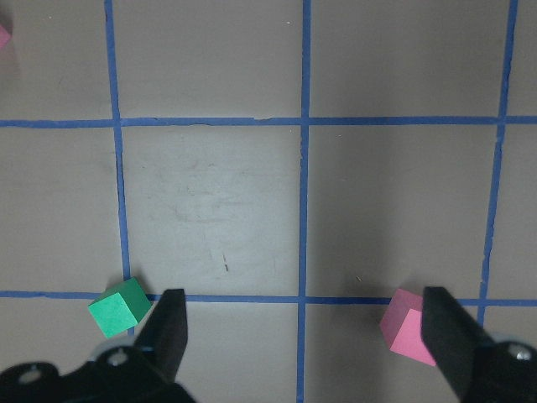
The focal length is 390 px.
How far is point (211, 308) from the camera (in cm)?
54.2
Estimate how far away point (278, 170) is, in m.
0.50
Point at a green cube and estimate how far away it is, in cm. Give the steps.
Position in the image: (120, 308)
Endpoints: (110, 289), (130, 326)
Span in pixels = √((130 − 110)² + (326 − 289)²) = 42 px
True span ≈ 5.5 cm
Depth = focal length × true span / span in pixels = 390 × 5.5 / 42 = 51.1 cm
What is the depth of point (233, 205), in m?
0.51
